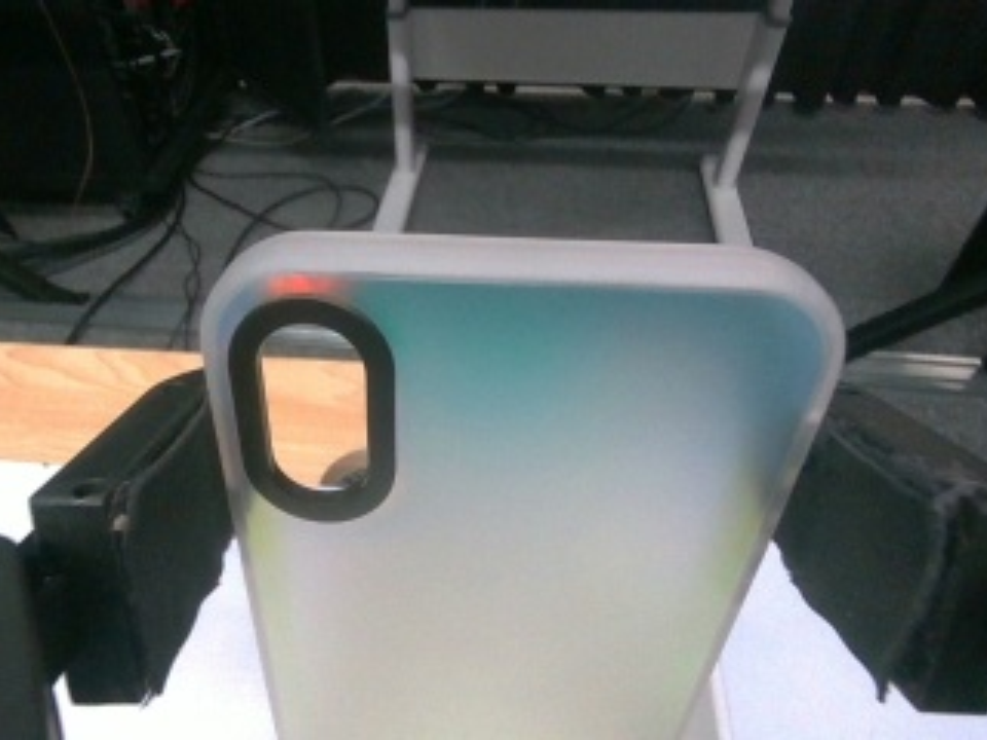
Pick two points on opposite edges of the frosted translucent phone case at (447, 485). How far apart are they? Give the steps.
Actual size ≈ 6.7 cm
Opposite edges: (226, 485), (791, 485)
Size in the image = 791 - 226 = 565 px
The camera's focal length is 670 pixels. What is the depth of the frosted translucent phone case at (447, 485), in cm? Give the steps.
Distance = focal length * actual size / size in the image = 670 * 6.7 / 565 = 7.9 cm
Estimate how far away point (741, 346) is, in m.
0.069
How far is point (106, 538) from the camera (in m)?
0.065
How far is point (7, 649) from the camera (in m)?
0.053
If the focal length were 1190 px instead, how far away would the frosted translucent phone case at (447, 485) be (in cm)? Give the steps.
Distance = focal length * actual size / size in the image = 1190 * 6.7 / 565 = 14.1 cm
